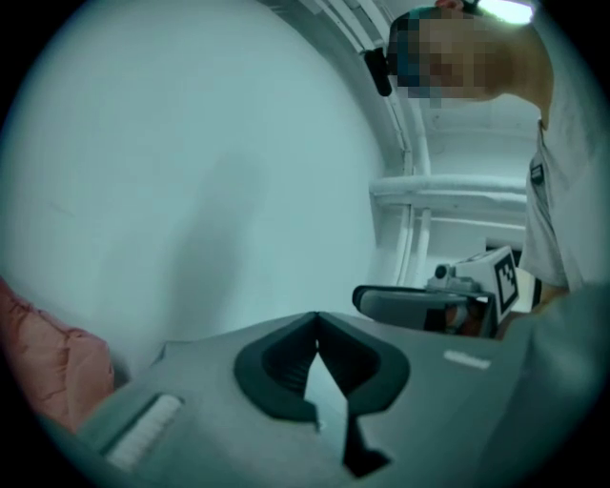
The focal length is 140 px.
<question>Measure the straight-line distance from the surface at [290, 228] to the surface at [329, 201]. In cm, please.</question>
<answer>33.5 centimetres.</answer>
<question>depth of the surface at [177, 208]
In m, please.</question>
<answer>0.343 metres.</answer>
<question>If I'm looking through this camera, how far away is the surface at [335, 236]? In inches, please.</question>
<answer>36.8 inches.</answer>
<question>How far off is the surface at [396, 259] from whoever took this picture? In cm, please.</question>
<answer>122.7 centimetres.</answer>
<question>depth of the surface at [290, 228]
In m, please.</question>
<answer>0.670 metres.</answer>
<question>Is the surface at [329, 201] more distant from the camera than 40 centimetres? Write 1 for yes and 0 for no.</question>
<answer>1</answer>
